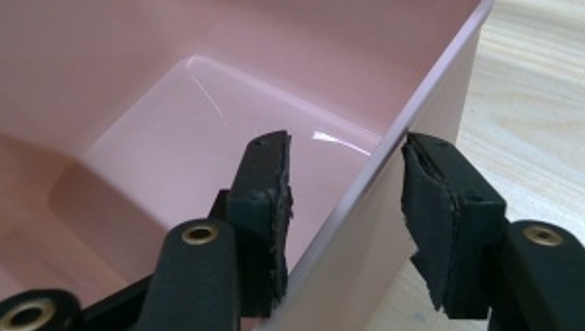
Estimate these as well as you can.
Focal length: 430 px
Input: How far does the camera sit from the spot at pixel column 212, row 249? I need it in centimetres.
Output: roughly 6.7 cm
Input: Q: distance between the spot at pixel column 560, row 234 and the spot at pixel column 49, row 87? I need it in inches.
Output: roughly 10.3 in
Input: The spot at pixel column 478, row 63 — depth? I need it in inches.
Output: roughly 10.1 in
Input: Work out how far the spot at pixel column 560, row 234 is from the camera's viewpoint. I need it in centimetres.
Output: roughly 6.8 cm
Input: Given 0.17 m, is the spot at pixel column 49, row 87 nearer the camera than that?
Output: no
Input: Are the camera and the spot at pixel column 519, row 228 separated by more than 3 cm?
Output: yes
